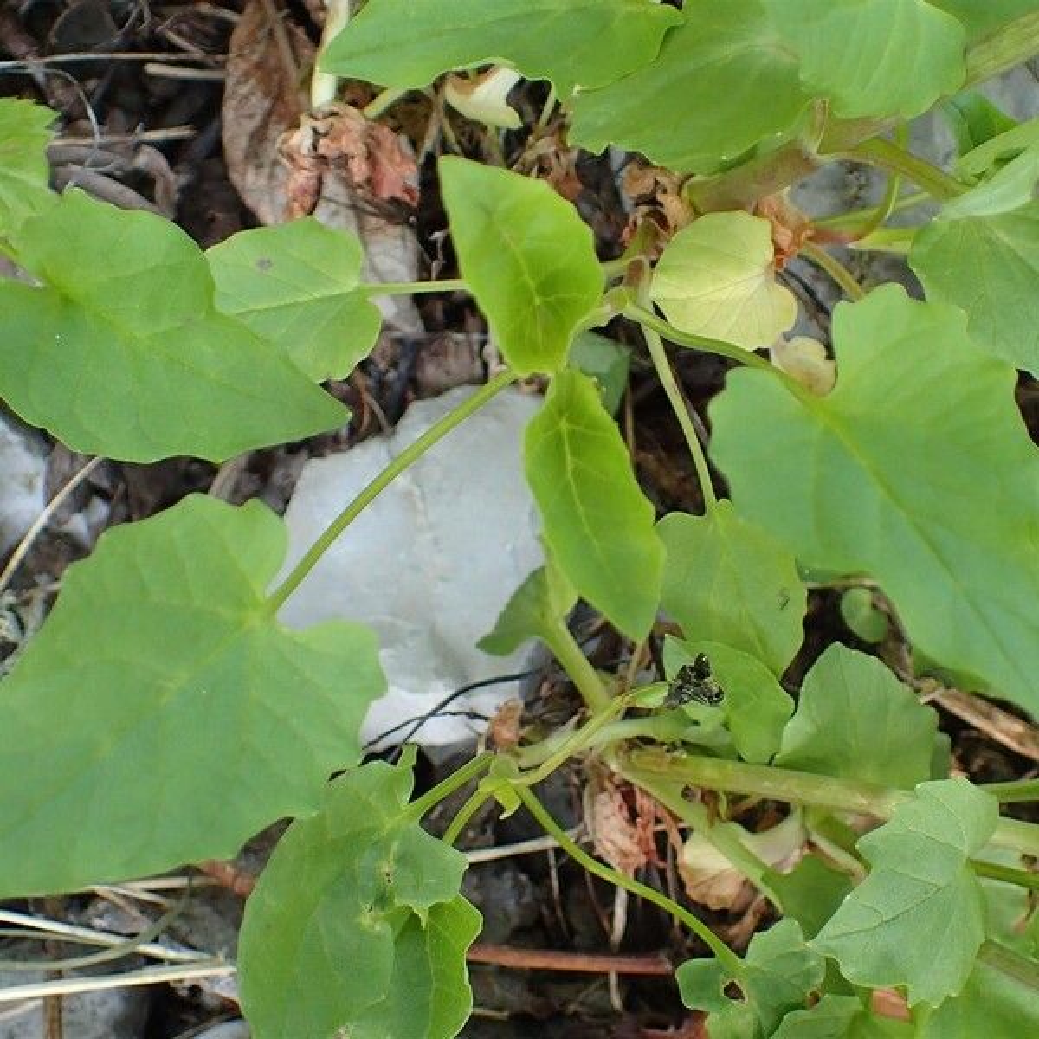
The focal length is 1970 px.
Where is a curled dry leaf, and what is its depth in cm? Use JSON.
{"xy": [726, 877], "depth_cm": 38.9}
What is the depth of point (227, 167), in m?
0.42
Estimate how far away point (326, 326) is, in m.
0.35
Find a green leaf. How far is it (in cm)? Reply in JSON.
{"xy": [594, 506], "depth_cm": 29.4}
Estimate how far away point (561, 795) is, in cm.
40.4
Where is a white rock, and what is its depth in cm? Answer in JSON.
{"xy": [426, 556], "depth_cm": 40.9}
